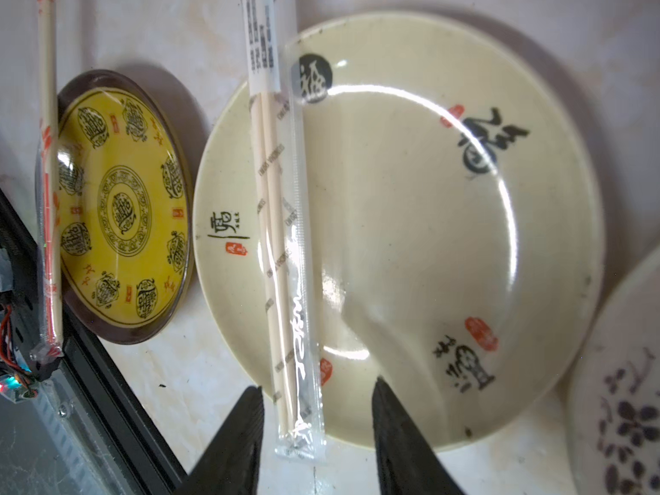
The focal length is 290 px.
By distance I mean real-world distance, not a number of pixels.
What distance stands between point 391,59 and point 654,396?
0.128 meters

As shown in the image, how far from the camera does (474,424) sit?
0.336 ft

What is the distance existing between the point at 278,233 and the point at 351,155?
4.2 centimetres

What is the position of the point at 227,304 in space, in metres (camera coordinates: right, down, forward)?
(-0.052, 0.026, 0.143)

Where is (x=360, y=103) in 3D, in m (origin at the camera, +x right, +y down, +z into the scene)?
(0.012, -0.053, 0.113)

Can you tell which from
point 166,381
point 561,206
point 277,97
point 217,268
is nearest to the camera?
point 561,206

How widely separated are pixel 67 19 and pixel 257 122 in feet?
0.640

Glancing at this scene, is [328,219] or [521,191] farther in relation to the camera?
[328,219]

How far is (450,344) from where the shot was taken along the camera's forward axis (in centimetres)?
11.4

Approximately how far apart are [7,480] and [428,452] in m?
0.507

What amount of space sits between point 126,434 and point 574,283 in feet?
0.942

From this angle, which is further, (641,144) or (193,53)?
(193,53)

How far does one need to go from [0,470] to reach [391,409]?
50.9 centimetres

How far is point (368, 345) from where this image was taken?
0.129m

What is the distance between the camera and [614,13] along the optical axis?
87 mm

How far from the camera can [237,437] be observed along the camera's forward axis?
71mm

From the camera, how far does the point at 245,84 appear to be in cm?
11.9

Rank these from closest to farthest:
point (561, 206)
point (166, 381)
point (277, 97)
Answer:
point (561, 206) → point (277, 97) → point (166, 381)

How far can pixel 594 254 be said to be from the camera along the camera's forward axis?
3.23 inches

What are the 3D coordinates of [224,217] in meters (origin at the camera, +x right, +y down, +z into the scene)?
(-0.052, -0.014, 0.139)

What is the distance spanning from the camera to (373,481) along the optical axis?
142 mm

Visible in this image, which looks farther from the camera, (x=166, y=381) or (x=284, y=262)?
(x=166, y=381)

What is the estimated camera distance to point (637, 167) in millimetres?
91
